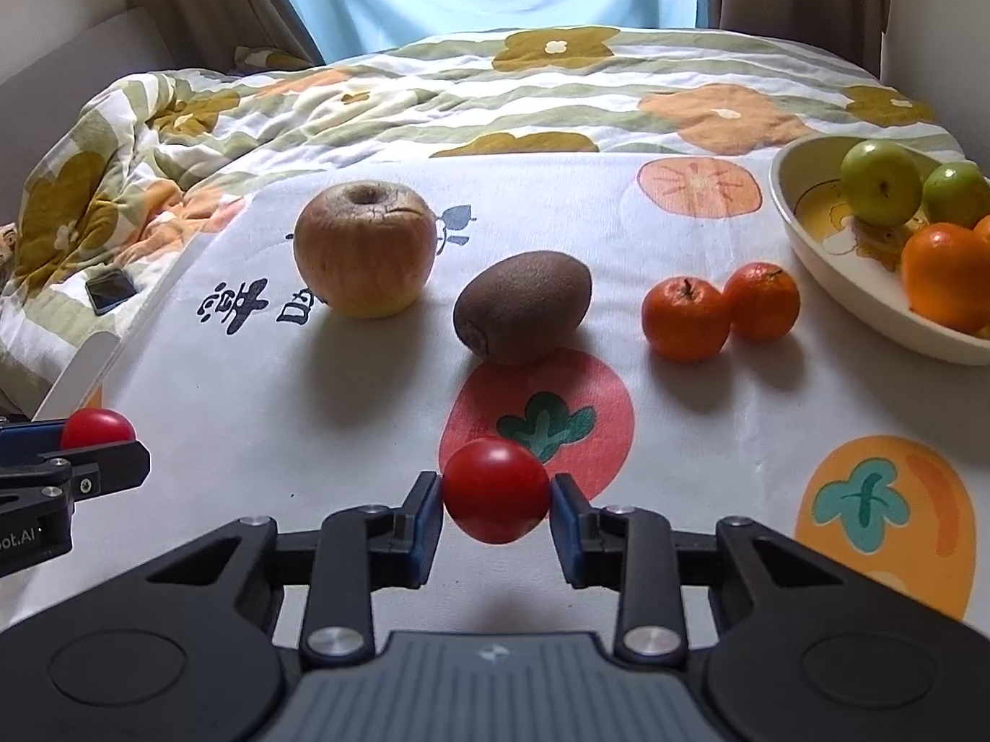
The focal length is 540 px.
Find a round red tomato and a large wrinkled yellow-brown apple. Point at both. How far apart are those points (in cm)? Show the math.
Round red tomato: at (496, 489), depth ≈ 12.8 cm
Large wrinkled yellow-brown apple: at (365, 247), depth ≈ 23.6 cm
Gap across the image ≈ 10.0 cm
Depth gap = 23.6 - 12.8 = 10.8 cm
Straight-line distance = sqrt(gap across the image^2 + depth gap^2) = sqrt(10.0^2 + 10.8^2) = 14.7 cm
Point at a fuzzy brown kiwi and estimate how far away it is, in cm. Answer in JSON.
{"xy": [522, 307], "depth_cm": 22.2}
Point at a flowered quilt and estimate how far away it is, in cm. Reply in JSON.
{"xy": [413, 88], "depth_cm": 100.3}
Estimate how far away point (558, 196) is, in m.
0.330
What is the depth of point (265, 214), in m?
0.378
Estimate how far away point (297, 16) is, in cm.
137.4
